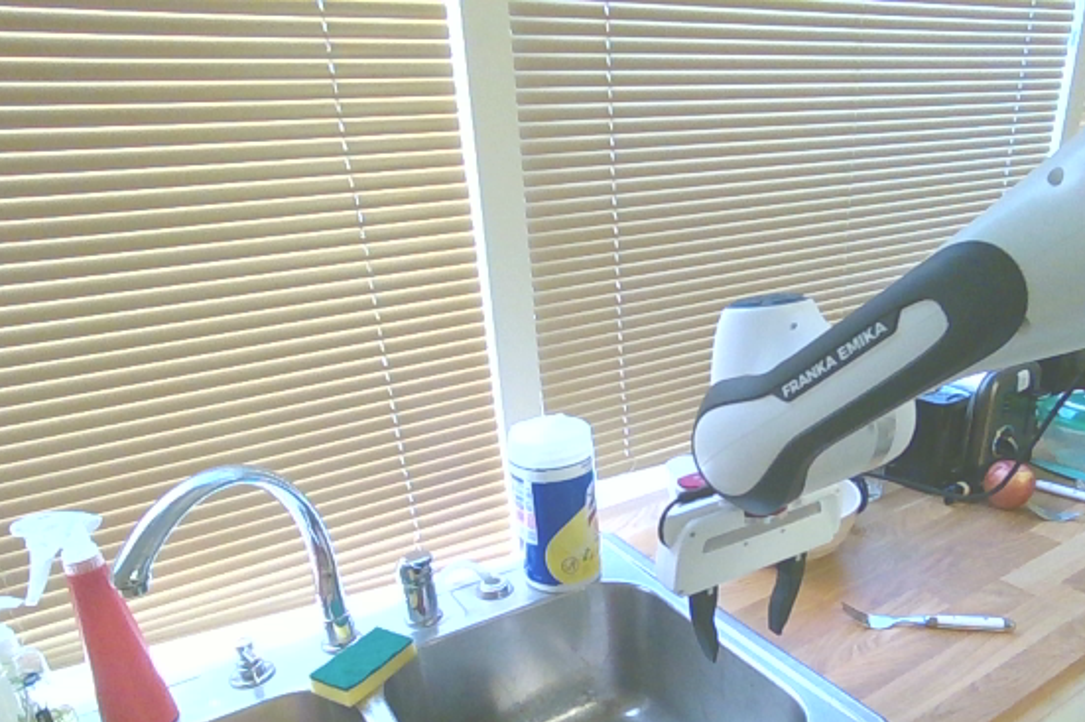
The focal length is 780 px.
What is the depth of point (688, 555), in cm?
68.1
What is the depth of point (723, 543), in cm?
69.9
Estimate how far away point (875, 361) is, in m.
0.45
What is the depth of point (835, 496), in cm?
74.1
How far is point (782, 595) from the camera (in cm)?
78.1
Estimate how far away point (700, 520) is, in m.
0.67
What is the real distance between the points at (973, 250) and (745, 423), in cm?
17.3
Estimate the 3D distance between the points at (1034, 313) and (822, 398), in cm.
12.3
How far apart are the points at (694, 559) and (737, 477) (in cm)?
16.9
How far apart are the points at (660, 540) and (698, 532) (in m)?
0.03
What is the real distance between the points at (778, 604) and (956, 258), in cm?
45.6
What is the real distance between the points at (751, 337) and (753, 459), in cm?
13.9
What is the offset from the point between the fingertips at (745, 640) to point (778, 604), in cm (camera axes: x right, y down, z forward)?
3.5, -3.6, 0.2
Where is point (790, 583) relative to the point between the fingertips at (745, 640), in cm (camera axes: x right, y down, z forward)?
4.3, -6.0, -1.4
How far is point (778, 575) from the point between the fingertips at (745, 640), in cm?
7.5
